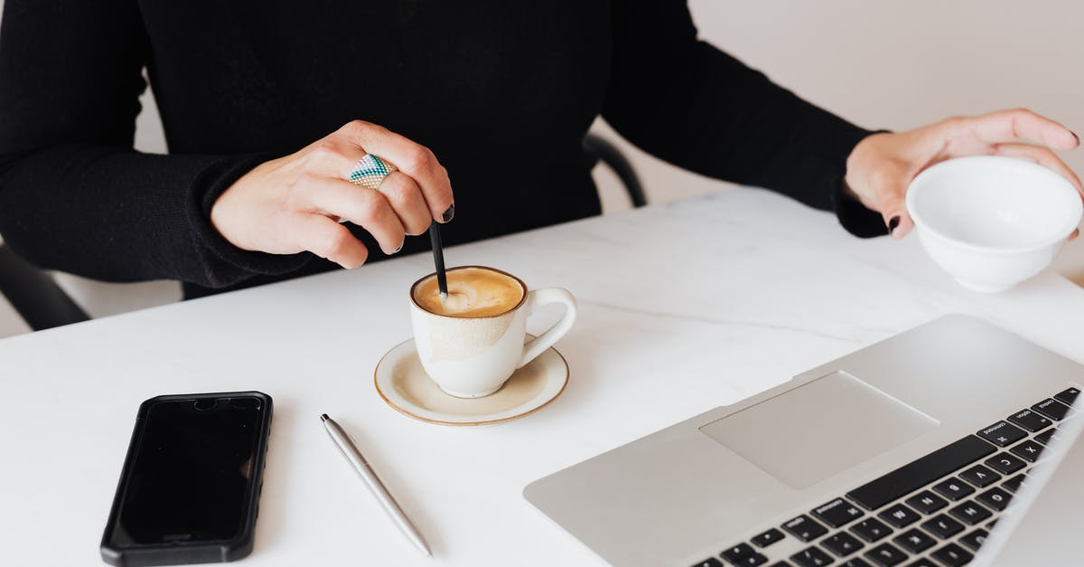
The espresso cup at (479, 327) appears at a camera distance of 92 cm.
The saucer at (462, 411) appears at a camera distance of 94 cm.
The smartphone appears at a camera distance of 86 cm.
The black phone case appears at a camera distance of 81 cm.
